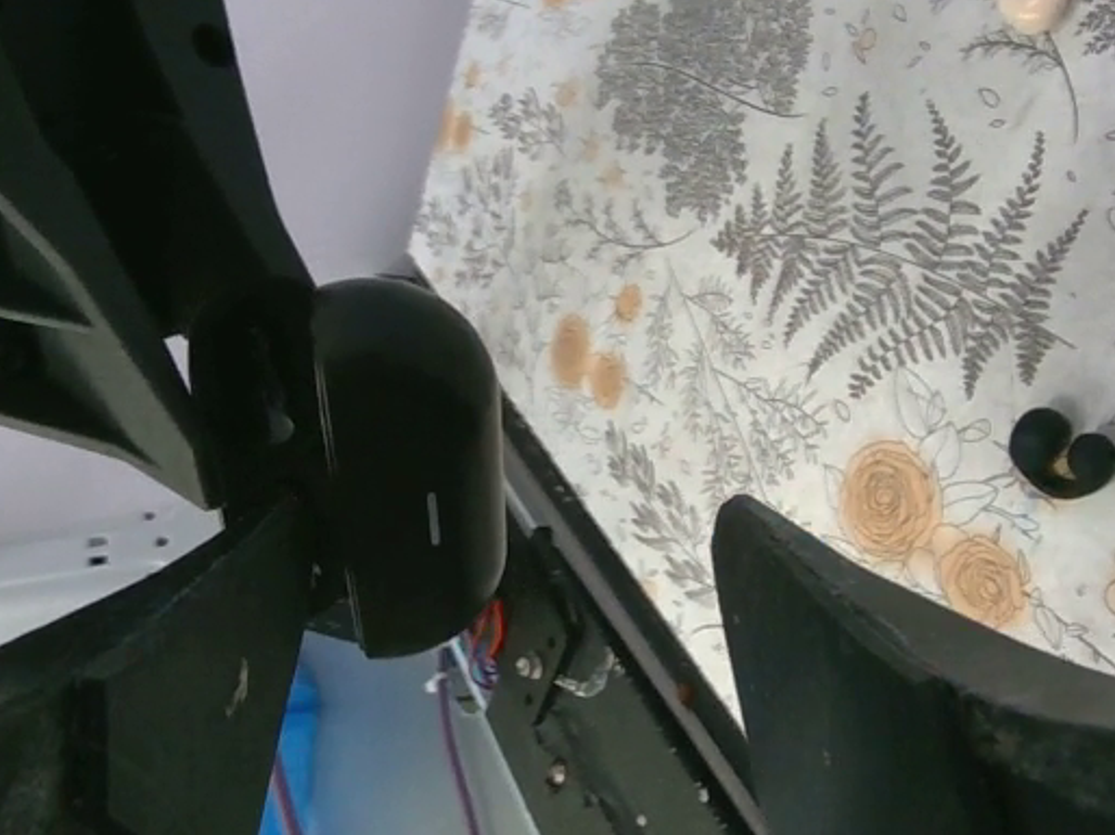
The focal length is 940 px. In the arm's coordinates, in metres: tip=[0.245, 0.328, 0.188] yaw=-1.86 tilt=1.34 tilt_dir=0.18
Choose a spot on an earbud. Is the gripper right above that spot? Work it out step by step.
Earbud: at (1066, 463)
Spot straight below the gripper: (511, 514)
Gap right in the image ≈ -0.023 m (measured in the arm's xy plane; from this camera angle, the point appears right of the landing spot)
Gap up in the image ≈ 0.018 m
Image right, in the arm's axes = (cos(yaw), sin(yaw)) = (cos(-1.86), sin(-1.86)) = (-0.285, -0.958)
Image up, in the arm's axes = (-sin(yaw), cos(yaw)) = (0.958, -0.285)
Move = gap right × image right + gap up × image up = -0.023 × (-0.285, -0.958) + 0.018 × (0.958, -0.285) = (0.024, 0.017) m
Goal = tip + move = (0.245, 0.328) + (0.024, 0.017) = (0.269, 0.345) m
Distance to move = √(0.024² + 0.017²) = 0.029 m
Lined up (within 0.02 m)? 0.029 ≥ 0.02, so no
